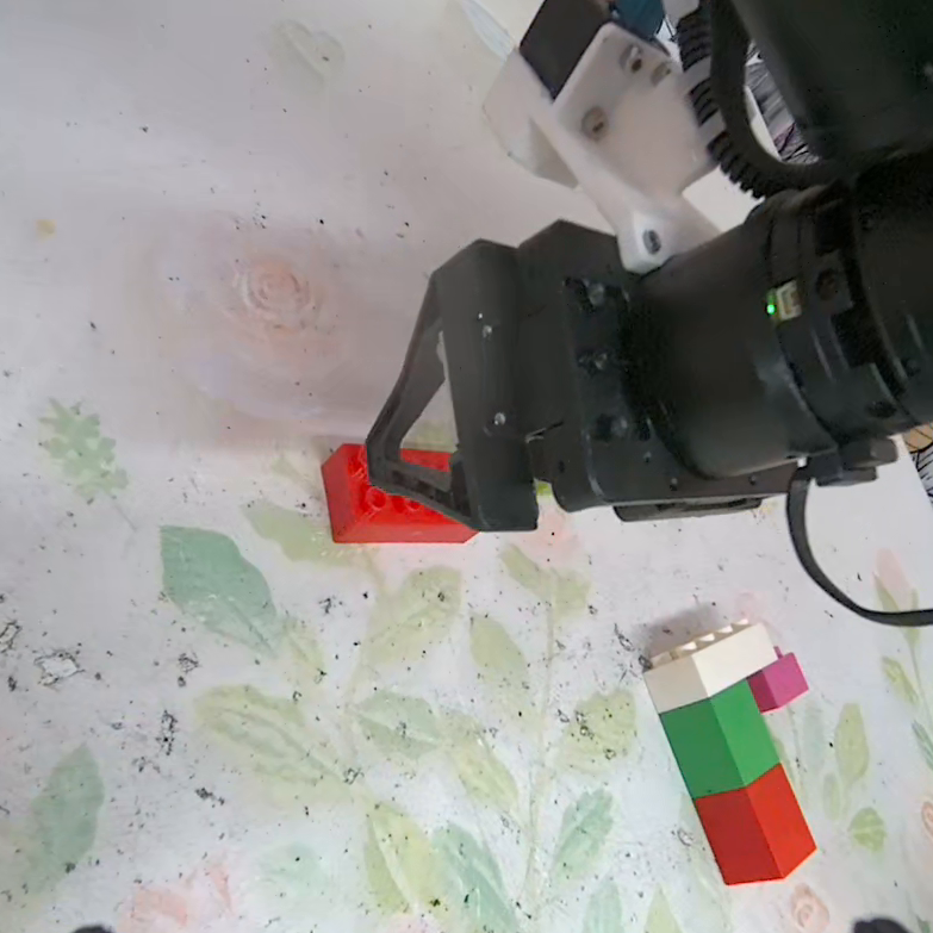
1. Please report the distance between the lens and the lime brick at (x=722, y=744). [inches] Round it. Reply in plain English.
The lime brick at (x=722, y=744) sits 14 inches from the camera.
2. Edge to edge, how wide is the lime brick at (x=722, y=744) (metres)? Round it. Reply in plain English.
The breadth of the lime brick at (x=722, y=744) is about 0.04 metres.
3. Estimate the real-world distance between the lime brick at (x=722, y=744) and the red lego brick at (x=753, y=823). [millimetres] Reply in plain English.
Measured in 3D, the distance from the lime brick at (x=722, y=744) to the red lego brick at (x=753, y=823) is 34 millimetres.
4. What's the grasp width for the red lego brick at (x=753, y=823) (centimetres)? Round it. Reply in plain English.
The red lego brick at (x=753, y=823) is approximately 4 centimetres in width.
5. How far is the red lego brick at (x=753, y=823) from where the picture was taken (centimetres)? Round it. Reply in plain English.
The red lego brick at (x=753, y=823) appears at a camera distance of 35 centimetres.
